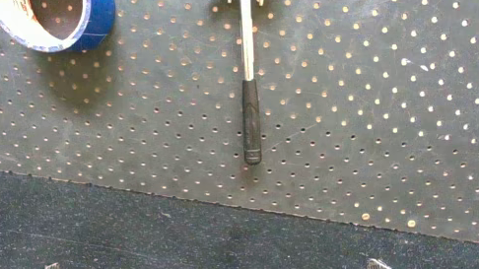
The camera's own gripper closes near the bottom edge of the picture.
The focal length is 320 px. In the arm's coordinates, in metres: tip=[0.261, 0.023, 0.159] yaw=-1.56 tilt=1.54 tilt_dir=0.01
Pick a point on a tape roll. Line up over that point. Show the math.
Tape roll: at (56, 18)
Going straight down, the gripper lands: below the picture
Gap right in the picture ≈ -0.165 m
Gap up in the picture ≈ 0.276 m
Picture right, in the arm's axes = (cos(yaw), sin(yaw)) = (cos(-1.56), sin(-1.56)) = (0.011, -1.000)
Picture up, in the arm's axes = (-sin(yaw), cos(yaw)) = (1.000, 0.011)
Move = gap right × picture right + gap up × picture up = -0.165 × (0.011, -1.000) + 0.276 × (1.000, 0.011) = (0.274, 0.168) m
Target = tip + move = (0.261, 0.023) + (0.274, 0.168) = (0.535, 0.191) m
Length of the move = √(0.274² + 0.168²) = 0.321 m
Already lined up (within 0.02 m)? 0.321 ≥ 0.02, so no
